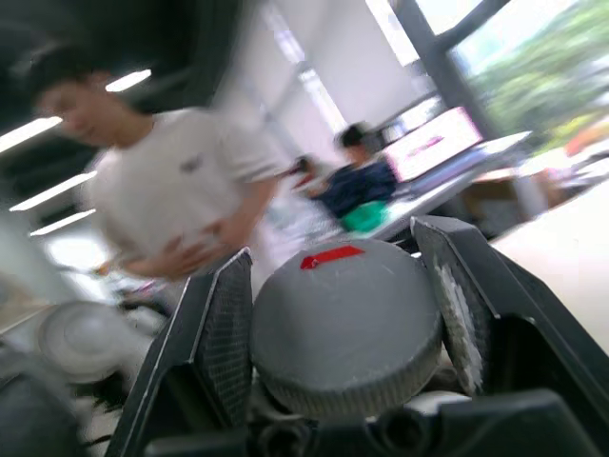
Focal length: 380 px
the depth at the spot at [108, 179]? about 100.6 centimetres
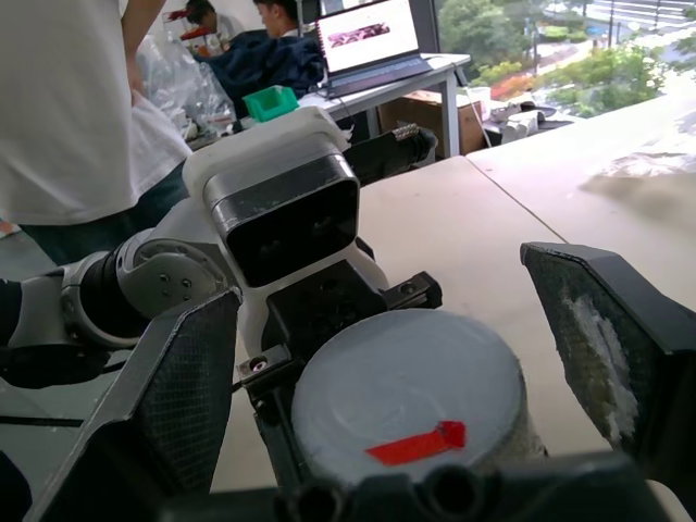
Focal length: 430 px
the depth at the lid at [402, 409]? about 8.1 centimetres
